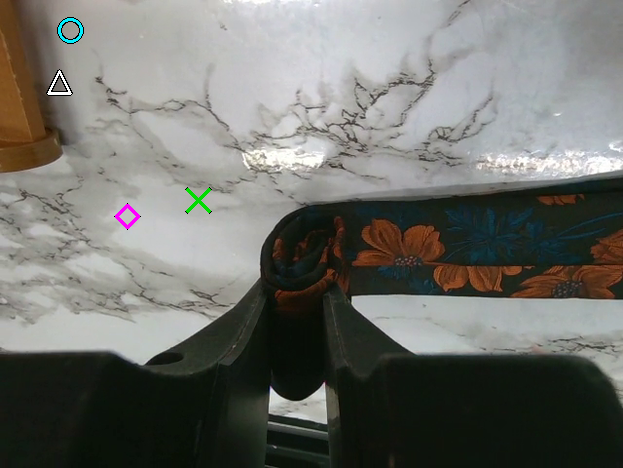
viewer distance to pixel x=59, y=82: 17.8 cm
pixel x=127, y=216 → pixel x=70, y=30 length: 9.1 cm
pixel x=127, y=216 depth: 20.9 cm
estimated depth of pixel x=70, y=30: 16.5 cm
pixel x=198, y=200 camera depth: 19.5 cm
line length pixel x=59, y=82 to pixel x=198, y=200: 8.3 cm
